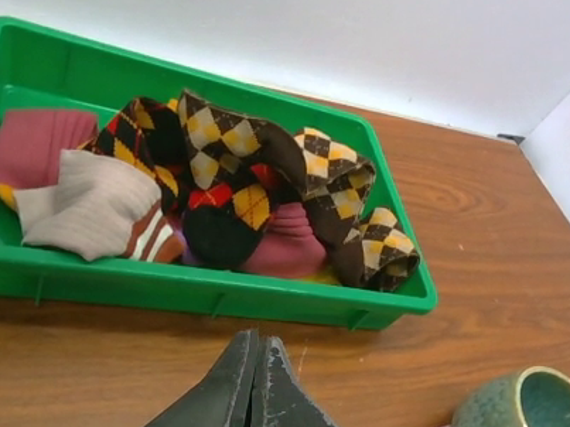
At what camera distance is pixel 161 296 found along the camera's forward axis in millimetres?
388

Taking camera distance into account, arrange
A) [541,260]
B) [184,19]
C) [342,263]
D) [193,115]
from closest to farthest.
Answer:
[193,115] → [342,263] → [184,19] → [541,260]

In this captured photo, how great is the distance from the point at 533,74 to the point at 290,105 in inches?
18.62

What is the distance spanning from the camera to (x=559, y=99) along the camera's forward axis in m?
0.902

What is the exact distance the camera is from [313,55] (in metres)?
0.711

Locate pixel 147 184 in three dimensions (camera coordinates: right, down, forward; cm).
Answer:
(-9.2, -1.9, 37.4)

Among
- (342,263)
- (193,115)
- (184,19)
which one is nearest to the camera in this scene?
(193,115)

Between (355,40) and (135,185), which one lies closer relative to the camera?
(135,185)

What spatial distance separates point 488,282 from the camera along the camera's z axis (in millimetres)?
619

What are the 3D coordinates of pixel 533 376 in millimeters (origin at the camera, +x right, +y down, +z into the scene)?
(196, 128, 420)

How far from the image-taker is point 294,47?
694 mm

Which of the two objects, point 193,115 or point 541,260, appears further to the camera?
point 541,260

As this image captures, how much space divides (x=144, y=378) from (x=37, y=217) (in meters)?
0.131

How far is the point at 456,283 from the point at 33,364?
42.5 cm

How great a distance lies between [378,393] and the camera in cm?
44.6

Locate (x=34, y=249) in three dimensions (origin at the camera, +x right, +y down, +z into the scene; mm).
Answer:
(-150, 22, 329)

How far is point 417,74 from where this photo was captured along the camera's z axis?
2.560ft

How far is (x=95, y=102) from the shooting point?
20.51 inches

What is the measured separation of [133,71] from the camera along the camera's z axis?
0.507 m

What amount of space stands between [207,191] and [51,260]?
0.145 m

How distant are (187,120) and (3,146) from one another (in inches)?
5.43

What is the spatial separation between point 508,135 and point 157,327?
749mm

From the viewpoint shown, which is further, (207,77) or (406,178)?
(406,178)
